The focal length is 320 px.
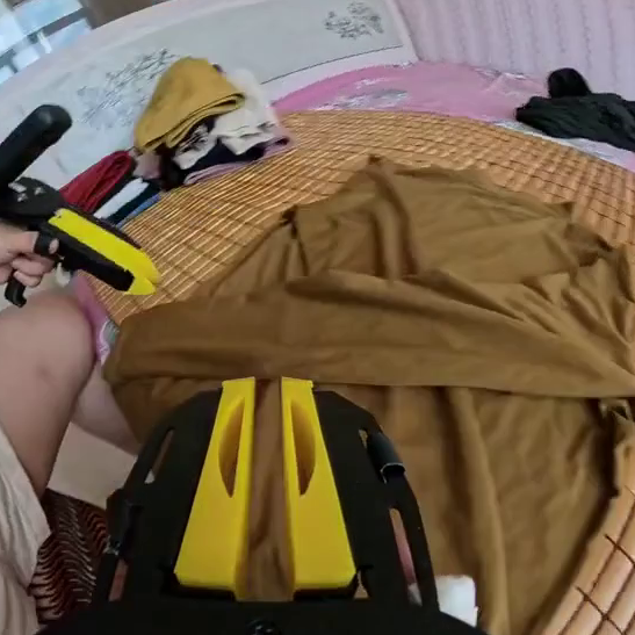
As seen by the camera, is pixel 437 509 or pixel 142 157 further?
pixel 142 157

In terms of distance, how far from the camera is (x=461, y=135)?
0.535m

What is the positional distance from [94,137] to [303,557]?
1.025m

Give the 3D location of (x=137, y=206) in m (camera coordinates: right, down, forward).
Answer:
(-0.362, -0.247, 0.597)

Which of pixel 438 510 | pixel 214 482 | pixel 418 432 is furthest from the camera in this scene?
pixel 418 432

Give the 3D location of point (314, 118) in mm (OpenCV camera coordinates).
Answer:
(7, -517, 779)

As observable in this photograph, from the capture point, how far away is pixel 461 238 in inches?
12.63

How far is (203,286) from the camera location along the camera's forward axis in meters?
0.341

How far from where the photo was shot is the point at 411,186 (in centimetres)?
41.1

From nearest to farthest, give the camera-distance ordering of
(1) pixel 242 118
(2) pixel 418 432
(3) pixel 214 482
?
(3) pixel 214 482
(2) pixel 418 432
(1) pixel 242 118

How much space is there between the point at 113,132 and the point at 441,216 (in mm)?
870

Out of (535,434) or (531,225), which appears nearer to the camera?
(535,434)

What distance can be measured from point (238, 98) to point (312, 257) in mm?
448

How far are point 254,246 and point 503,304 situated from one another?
0.255 metres

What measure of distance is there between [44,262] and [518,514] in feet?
1.274

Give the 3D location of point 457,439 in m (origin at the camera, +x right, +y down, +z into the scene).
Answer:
(0.090, 0.071, 0.184)

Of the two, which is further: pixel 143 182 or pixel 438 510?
pixel 143 182

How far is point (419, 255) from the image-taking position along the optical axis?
306mm

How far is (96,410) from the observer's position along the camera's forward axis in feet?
1.243

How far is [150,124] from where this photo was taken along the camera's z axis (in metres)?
0.533

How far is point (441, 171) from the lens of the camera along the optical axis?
405 millimetres

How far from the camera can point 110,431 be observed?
0.401 m

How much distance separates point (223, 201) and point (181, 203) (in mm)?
119
